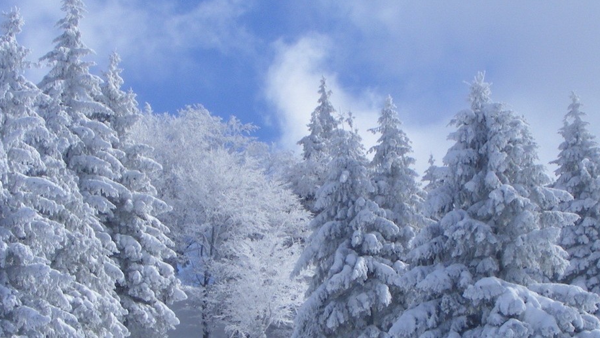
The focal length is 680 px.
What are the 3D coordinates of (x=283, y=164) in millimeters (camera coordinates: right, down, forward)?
(-1254, -300, 52921)

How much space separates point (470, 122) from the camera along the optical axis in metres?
16.3

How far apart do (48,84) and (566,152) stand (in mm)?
22547

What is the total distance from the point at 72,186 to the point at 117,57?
36.5ft

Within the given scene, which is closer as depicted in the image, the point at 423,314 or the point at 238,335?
the point at 423,314

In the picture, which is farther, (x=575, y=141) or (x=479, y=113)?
(x=575, y=141)

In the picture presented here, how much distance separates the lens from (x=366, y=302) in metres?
21.4

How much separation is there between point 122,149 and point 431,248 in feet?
68.5

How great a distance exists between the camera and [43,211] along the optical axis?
2383cm

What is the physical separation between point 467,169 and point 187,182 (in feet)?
90.2

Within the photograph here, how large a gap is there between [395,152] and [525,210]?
8500 mm

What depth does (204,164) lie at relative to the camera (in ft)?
136

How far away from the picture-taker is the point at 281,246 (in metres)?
42.0

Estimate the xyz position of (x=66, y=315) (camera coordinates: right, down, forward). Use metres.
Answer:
(-7.75, 4.88, 22.60)

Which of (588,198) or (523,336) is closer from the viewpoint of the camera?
(523,336)

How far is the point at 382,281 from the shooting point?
21.7 meters

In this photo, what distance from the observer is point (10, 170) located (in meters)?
21.9

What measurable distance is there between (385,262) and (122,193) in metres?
13.6

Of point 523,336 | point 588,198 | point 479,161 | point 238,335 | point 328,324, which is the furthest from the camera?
point 238,335

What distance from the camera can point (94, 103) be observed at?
3006cm

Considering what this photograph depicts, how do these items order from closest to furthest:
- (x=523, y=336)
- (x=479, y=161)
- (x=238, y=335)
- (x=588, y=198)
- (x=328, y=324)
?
(x=523, y=336) → (x=479, y=161) → (x=328, y=324) → (x=588, y=198) → (x=238, y=335)

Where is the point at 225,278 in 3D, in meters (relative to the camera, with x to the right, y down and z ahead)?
(-4.23, 6.24, 38.42)

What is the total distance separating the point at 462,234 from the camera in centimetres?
1509
